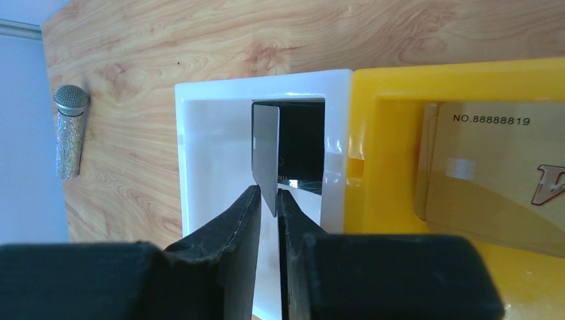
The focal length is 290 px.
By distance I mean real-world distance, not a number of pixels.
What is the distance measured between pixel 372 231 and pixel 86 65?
1.928 ft

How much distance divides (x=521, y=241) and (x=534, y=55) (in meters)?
0.083

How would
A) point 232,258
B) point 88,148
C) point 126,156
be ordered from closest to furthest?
1. point 232,258
2. point 126,156
3. point 88,148

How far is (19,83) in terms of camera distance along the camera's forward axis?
2.315 feet

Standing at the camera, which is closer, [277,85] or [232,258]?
[232,258]

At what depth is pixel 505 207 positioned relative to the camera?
0.111 metres

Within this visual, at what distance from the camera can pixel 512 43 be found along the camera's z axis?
0.131m

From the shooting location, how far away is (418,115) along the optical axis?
0.129 m

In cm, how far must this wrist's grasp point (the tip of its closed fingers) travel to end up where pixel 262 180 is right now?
1.3

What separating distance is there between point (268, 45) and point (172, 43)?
0.490 ft

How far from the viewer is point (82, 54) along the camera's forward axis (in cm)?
51.6

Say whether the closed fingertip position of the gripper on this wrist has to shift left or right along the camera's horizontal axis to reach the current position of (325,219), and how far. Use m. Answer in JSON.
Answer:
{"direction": "right", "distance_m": 0.025}

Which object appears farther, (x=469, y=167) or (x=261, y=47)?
(x=261, y=47)

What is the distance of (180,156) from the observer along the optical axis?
0.185 m

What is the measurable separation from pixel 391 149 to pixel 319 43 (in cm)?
11.5

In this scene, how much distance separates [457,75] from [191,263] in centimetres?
8.4

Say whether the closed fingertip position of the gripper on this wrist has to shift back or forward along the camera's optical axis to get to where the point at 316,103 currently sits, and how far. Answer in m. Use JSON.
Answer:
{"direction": "back", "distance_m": 0.018}

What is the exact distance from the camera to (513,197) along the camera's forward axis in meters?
0.109

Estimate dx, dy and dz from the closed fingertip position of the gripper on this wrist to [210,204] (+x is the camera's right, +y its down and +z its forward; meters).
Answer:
(-0.042, 0.014, 0.049)

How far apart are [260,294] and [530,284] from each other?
0.549 feet

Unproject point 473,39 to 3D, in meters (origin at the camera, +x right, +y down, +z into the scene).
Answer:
(0.097, -0.059, 0.141)

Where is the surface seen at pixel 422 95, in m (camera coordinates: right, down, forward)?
(0.044, -0.019, 0.088)

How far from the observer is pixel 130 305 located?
3.1 centimetres

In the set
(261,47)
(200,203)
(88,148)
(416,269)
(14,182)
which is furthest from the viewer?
(14,182)

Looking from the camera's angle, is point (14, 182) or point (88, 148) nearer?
point (88, 148)

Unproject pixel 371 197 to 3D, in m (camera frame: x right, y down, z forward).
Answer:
(0.034, 0.014, 0.105)

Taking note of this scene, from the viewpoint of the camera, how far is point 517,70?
73 mm
